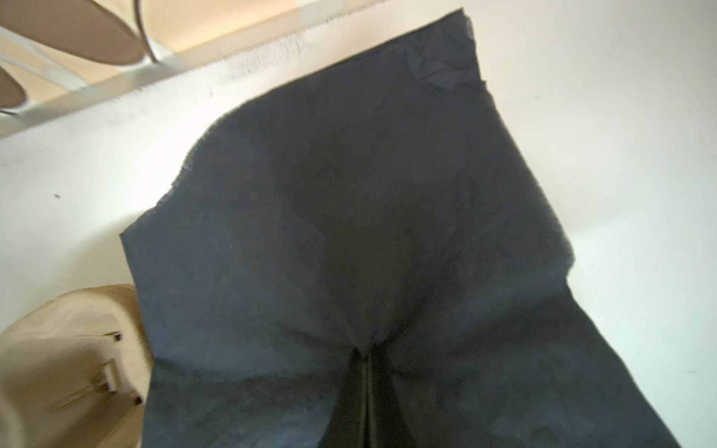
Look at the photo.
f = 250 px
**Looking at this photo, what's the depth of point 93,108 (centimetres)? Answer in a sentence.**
Measured from the camera, point 93,108 is 23 cm away.

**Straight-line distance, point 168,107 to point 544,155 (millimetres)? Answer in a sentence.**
In the real scene, point 168,107 and point 544,155 are separated by 318 mm, point to point.

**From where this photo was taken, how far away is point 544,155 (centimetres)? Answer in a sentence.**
Measured from the camera, point 544,155 is 19 cm away.

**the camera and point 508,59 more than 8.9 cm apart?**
yep

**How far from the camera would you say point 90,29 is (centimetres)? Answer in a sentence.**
The range from the camera to point 90,29 is 21 cm.

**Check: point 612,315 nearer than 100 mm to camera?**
nope

